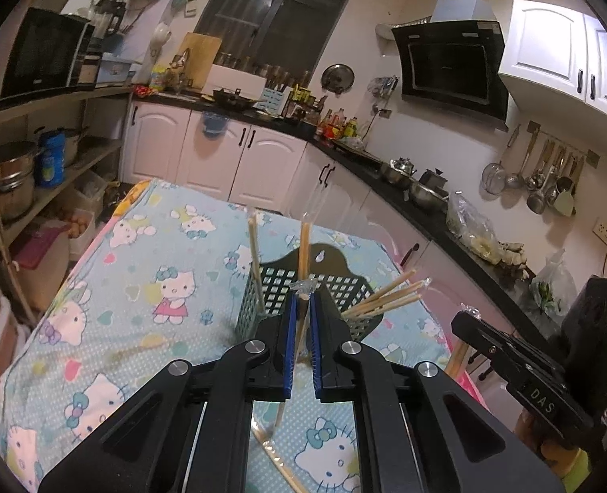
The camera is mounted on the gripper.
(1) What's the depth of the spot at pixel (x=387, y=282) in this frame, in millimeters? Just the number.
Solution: 628
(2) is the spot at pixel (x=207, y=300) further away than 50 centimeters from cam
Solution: no
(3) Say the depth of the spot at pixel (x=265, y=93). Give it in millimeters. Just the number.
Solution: 1750
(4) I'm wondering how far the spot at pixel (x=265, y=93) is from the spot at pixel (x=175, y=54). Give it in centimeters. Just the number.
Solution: 86.5
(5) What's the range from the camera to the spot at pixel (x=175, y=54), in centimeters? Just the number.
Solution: 128.9
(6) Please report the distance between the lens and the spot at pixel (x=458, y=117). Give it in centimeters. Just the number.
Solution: 109.9
